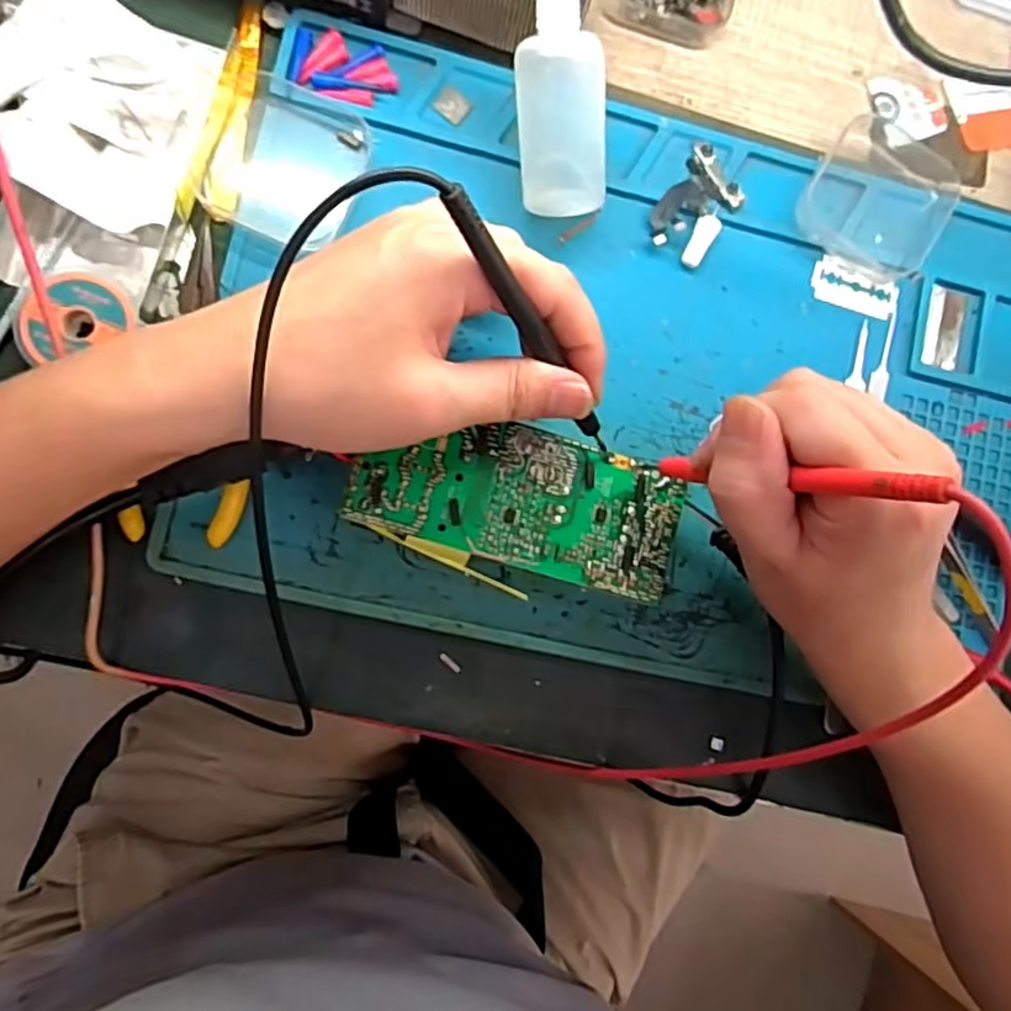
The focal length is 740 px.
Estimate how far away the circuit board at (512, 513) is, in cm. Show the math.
Edges: (349, 473), (677, 533)
True span ≈ 13.8 cm
Span in pixels = √((677 − 349)² + (533 − 473)²) = 333 px
Depth = focal length × true span ÷ span in pixels = 740 × 13.8 ÷ 333 = 30.7 cm
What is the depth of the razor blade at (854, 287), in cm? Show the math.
Edges: (812, 273), (896, 303)
True span ≈ 4.2 cm
Span in pixels = √((896 − 812)² + (303 − 273)²) = 89 px
Depth = focal length × true span ÷ span in pixels = 740 × 4.2 ÷ 89 = 34.9 cm
